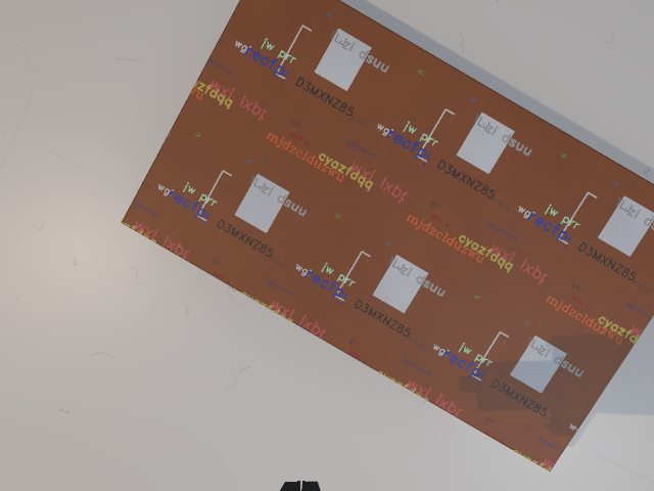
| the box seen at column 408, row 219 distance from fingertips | 11.7 centimeters |
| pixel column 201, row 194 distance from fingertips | 12.9 centimeters |
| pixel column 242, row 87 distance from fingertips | 15.8 centimeters |
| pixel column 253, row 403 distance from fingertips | 11.5 centimeters |
